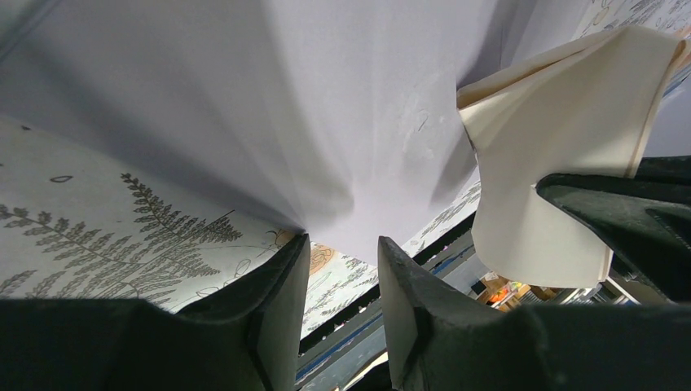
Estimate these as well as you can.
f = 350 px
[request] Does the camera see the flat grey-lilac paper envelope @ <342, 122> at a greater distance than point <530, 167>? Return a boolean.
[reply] false
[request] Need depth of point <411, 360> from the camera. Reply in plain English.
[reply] Its depth is about 0.070 meters.
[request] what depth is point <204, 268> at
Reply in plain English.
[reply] About 0.122 meters from the camera.
